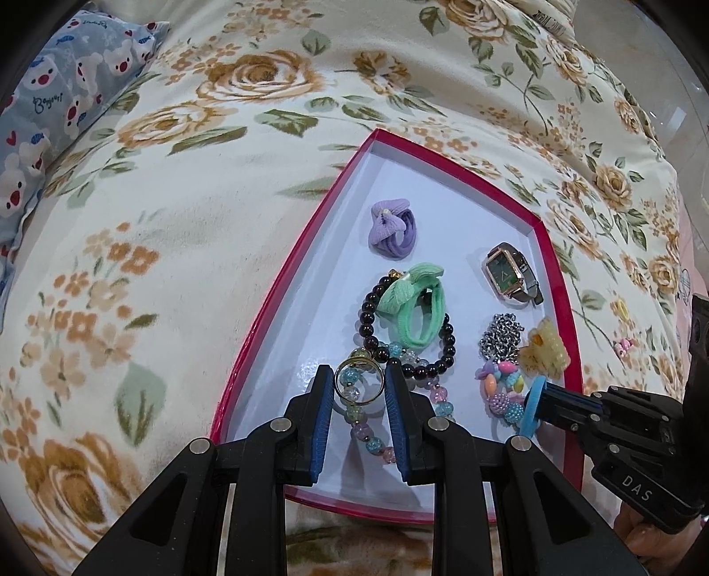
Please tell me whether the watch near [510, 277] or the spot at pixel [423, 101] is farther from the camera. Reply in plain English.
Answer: The spot at pixel [423, 101] is more distant.
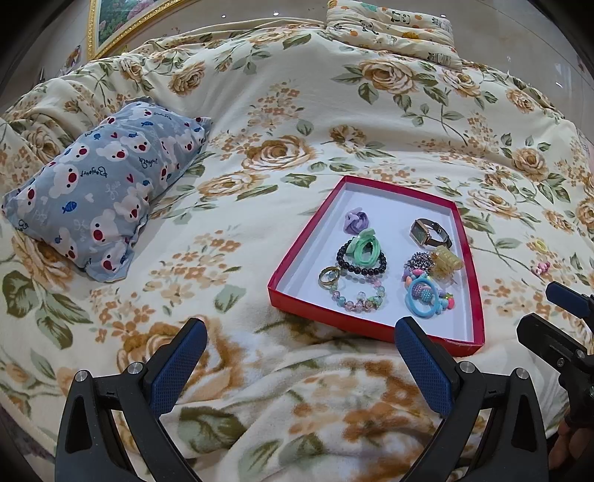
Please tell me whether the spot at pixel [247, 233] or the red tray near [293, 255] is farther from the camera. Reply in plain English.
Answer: The spot at pixel [247, 233] is more distant.
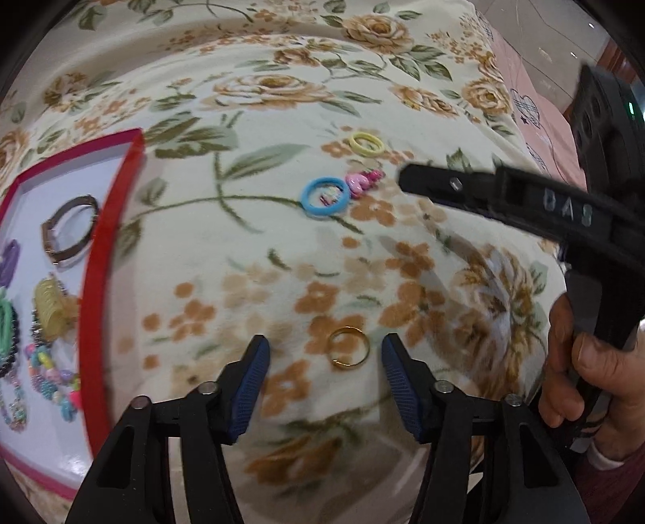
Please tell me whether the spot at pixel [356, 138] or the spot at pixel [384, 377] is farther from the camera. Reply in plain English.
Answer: The spot at pixel [356, 138] is more distant.
